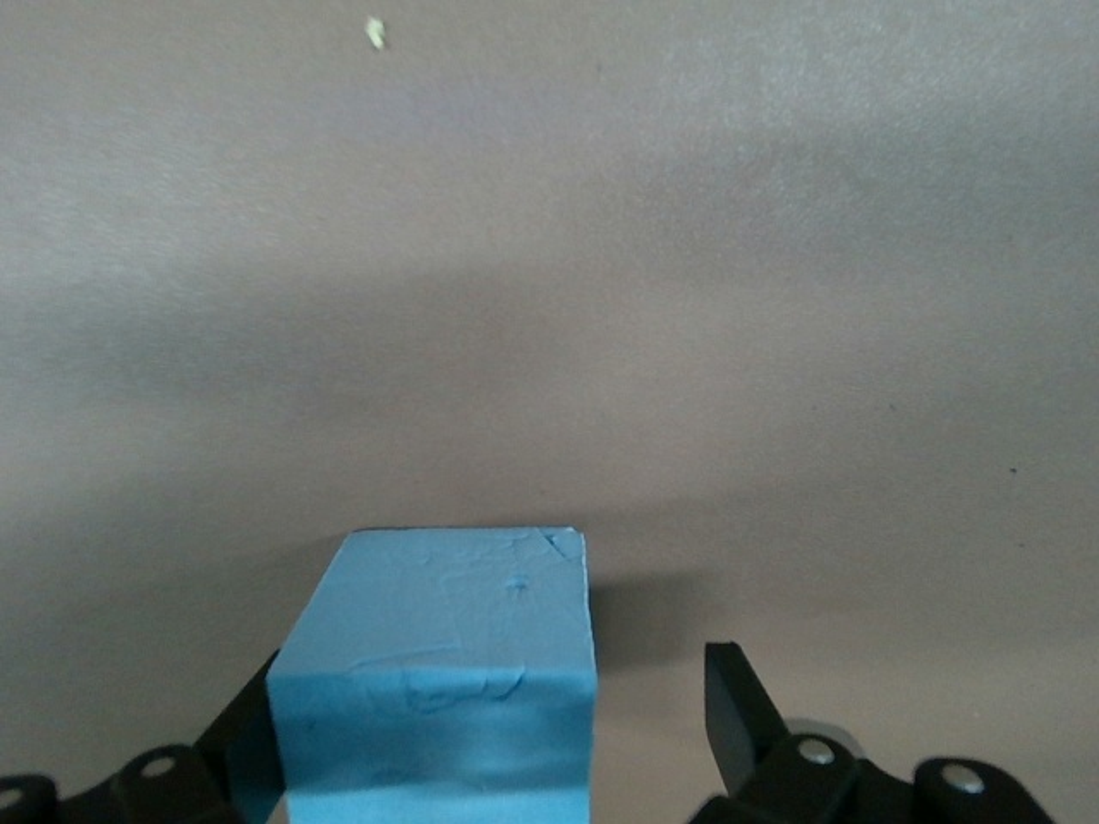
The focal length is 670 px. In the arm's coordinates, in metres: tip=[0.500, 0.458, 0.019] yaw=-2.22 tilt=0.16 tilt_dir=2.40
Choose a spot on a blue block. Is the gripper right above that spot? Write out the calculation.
Blue block: pixel (433, 673)
Spot straight below the gripper: (510, 656)
Error right in the picture: about -0.010 m
Error up in the picture: about 0.025 m, after correcting for the viewing angle (in raw pixels, the point is below the landing spot)
Picture right, in the arm's axes = (cos(yaw), sin(yaw)) = (cos(-2.22), sin(-2.22)) = (-0.605, -0.797)
Picture up, in the arm's axes = (-sin(yaw), cos(yaw)) = (0.797, -0.605)
Move = error right * picture right + error up * picture up = -0.010 * (-0.605, -0.797) + 0.025 * (0.797, -0.605) = (0.026, -0.007) m
Goal = tip + move = (0.500, 0.458) + (0.026, -0.007) = (0.526, 0.451) m
Distance to move = sqrt(0.026^2 + (-0.007)^2) = 0.027 m
Lined up (within 0.02 m)? 0.027 >= 0.02, so no
